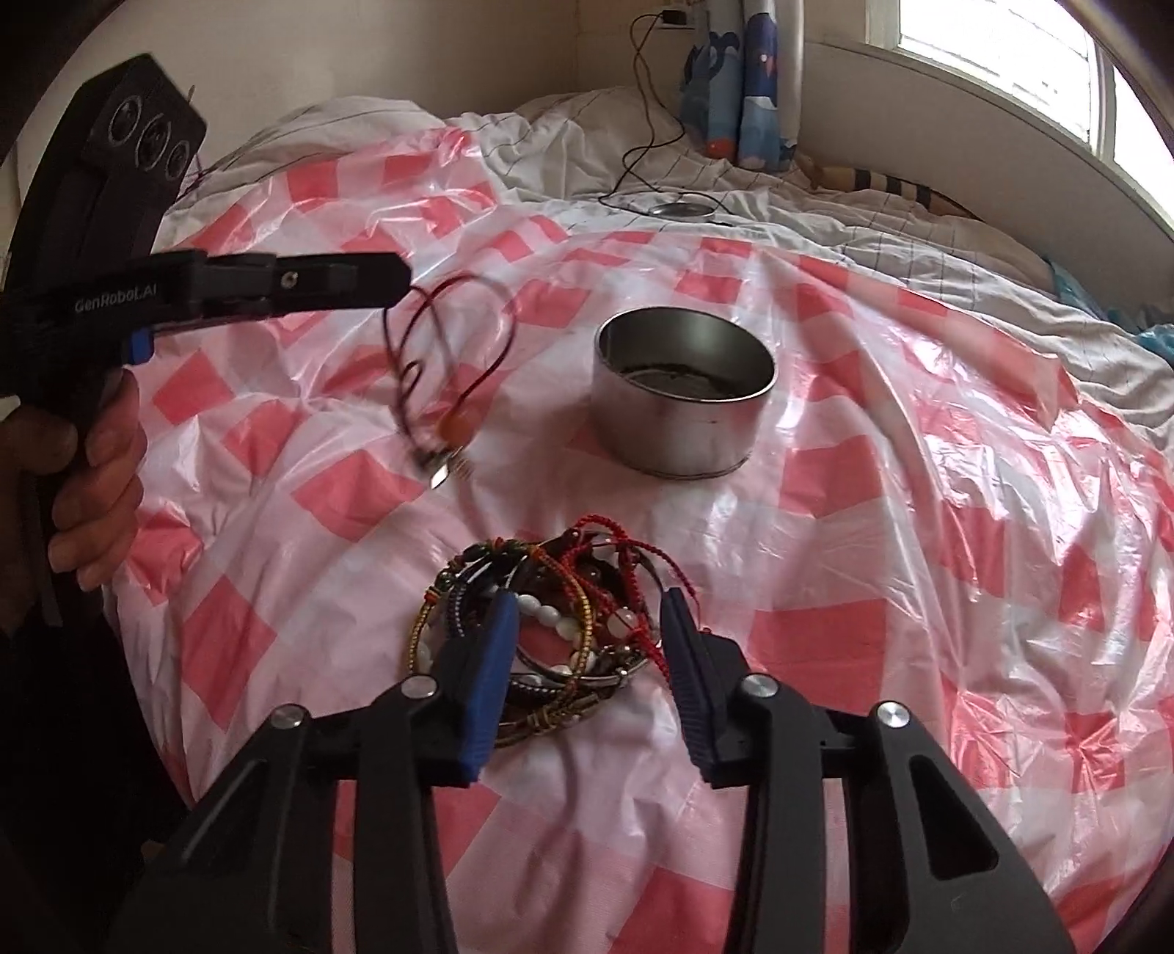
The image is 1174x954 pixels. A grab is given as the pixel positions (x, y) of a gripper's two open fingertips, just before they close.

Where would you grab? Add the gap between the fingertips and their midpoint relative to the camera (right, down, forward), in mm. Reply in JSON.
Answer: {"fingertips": [[708, 385], [780, 383]], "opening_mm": 51, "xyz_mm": [93, -64, 253]}

